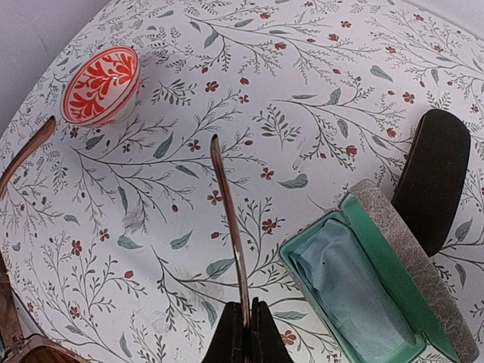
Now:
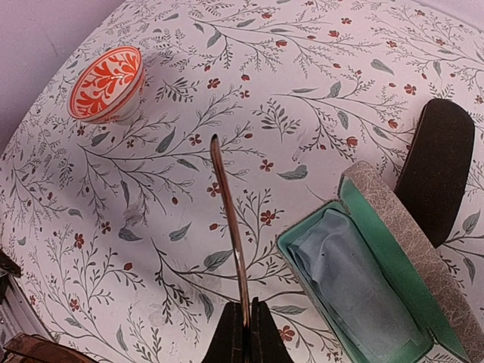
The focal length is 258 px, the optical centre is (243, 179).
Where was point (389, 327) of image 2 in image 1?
[385, 330]
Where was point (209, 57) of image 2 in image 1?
[206, 59]
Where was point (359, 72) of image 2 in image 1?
[359, 78]
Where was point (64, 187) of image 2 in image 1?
[59, 192]
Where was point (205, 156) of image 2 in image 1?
[204, 163]
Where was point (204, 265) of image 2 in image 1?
[206, 273]
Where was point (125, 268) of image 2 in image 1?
[126, 276]
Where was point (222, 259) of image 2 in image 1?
[225, 267]
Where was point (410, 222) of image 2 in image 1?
[411, 240]
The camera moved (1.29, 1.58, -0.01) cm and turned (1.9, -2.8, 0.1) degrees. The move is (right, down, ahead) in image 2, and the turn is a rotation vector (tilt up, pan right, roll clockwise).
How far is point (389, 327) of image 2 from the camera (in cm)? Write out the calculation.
Match in image 1: (385, 330)
Lens distortion: too large to triangulate
Estimated depth ≈ 16.7 cm
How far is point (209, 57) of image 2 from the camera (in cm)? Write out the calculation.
Match in image 1: (206, 59)
Lens distortion: too large to triangulate
Estimated depth ≈ 31.6 cm
